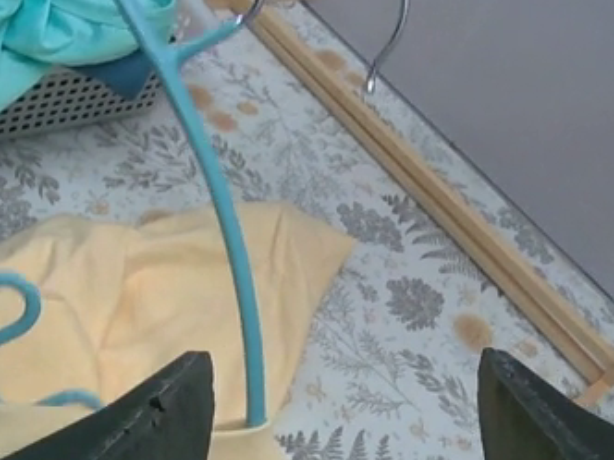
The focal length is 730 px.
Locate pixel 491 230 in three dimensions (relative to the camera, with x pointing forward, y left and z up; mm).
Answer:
(707, -181, 0)

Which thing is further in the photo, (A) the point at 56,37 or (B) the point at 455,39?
(B) the point at 455,39

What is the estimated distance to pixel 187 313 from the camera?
0.54 m

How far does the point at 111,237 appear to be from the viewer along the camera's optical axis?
53.6 cm

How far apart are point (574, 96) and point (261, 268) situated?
384mm

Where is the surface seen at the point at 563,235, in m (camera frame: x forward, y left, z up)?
(0.792, -0.285, -0.006)

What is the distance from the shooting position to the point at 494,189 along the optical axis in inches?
32.09

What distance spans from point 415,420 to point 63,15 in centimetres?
39.5

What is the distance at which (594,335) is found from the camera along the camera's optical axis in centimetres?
64.7

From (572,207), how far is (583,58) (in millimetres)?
157

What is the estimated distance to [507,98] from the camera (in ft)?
2.62

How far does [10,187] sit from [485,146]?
506mm

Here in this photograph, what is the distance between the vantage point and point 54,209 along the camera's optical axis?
23.38 inches

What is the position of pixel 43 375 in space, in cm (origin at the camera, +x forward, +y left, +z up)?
(44.0, 15.7, -8.8)

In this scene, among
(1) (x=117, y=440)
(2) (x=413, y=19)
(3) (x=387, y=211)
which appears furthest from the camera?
(2) (x=413, y=19)

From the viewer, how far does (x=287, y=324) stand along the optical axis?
0.57 metres

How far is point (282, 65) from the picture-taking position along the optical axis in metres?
0.83

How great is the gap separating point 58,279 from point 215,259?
127 millimetres

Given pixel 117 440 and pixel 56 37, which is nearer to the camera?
pixel 117 440

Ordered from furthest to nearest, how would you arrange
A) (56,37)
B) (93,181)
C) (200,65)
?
(200,65), (93,181), (56,37)

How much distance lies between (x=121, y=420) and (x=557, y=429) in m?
0.06

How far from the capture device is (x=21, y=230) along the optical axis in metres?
0.57
